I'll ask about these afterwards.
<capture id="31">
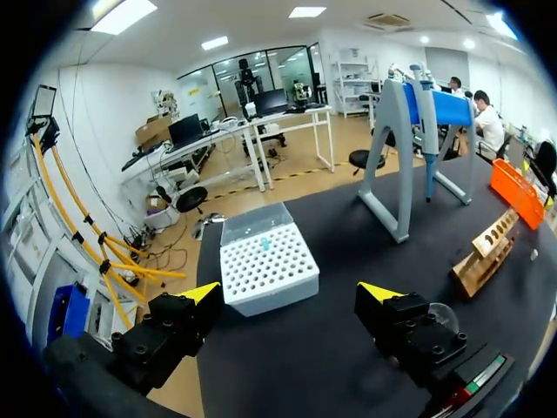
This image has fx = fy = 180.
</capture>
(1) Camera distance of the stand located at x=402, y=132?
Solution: 0.21 meters
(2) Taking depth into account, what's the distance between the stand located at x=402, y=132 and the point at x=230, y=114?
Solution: 5.74 meters
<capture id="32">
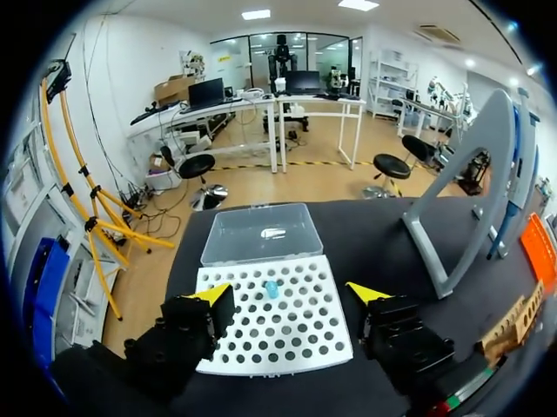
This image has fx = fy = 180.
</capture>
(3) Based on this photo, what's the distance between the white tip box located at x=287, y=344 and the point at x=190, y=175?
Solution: 1.41 meters
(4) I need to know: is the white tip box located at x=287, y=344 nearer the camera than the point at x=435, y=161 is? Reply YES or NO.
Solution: YES
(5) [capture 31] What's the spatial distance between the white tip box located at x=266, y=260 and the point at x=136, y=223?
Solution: 2.44 meters
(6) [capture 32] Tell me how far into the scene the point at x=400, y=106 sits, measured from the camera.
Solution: 3.02 meters
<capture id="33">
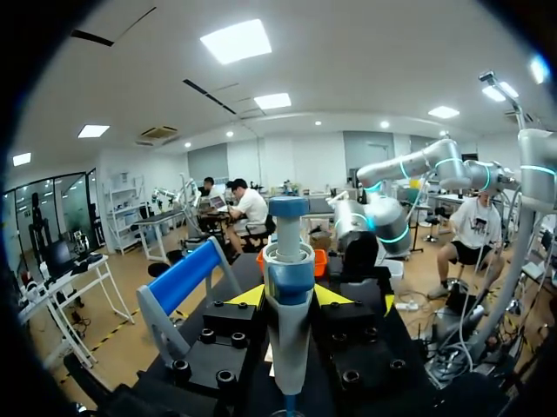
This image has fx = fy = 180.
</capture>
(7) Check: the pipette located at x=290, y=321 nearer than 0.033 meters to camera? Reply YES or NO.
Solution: NO
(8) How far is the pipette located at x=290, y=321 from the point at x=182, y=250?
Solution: 3.25 meters
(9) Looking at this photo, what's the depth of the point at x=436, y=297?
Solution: 1.28 meters
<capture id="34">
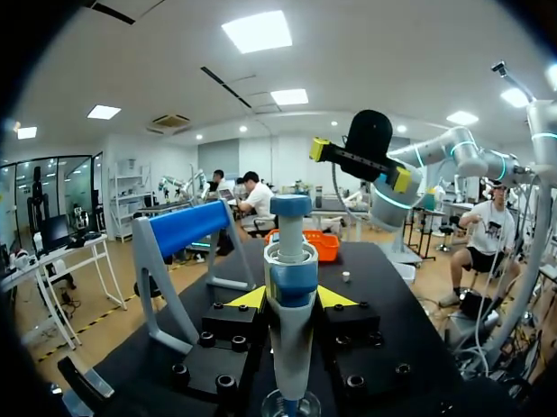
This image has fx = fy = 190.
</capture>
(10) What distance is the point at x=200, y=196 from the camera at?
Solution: 3.19 meters
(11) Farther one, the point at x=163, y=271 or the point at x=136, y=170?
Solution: the point at x=136, y=170
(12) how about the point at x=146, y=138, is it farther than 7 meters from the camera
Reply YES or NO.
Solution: NO
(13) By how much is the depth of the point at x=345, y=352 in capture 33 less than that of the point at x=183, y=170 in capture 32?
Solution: 1.21 meters
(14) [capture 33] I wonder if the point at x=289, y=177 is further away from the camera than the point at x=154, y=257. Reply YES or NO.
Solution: YES
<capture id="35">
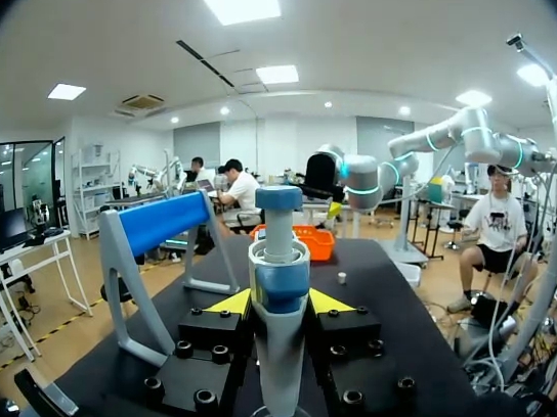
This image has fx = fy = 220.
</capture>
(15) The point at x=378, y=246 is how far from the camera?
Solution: 0.86 meters
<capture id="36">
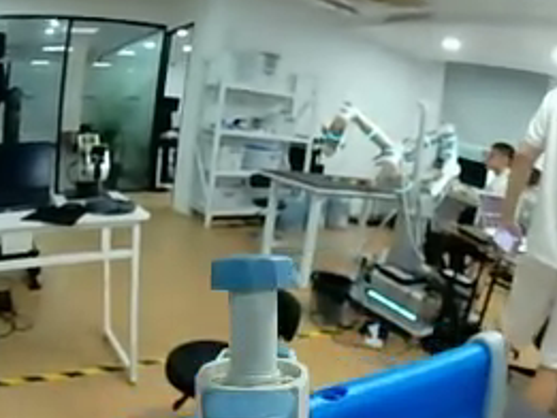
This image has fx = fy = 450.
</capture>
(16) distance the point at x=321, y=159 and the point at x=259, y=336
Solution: 5.18 meters
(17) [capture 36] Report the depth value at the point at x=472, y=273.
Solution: 3.23 meters
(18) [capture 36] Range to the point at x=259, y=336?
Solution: 0.09 meters
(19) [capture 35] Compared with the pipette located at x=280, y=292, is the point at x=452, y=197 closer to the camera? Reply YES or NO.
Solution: NO
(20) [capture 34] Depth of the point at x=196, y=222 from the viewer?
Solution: 0.38 meters
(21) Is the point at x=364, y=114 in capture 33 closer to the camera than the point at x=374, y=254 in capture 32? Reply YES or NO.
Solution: NO
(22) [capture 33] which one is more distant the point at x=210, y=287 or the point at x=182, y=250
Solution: the point at x=182, y=250
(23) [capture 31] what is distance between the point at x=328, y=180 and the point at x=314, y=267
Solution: 1.76 meters
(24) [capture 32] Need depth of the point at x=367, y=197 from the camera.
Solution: 1.46 meters
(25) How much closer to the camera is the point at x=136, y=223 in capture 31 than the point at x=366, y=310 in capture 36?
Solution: 1.03 meters
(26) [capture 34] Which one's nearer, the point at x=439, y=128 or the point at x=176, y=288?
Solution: the point at x=176, y=288
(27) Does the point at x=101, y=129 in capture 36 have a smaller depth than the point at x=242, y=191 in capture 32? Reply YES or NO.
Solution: NO
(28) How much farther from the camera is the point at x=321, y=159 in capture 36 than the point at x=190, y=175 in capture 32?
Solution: 3.97 meters
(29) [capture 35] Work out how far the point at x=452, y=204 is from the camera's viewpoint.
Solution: 3.21 meters
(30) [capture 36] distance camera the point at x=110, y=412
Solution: 1.55 meters
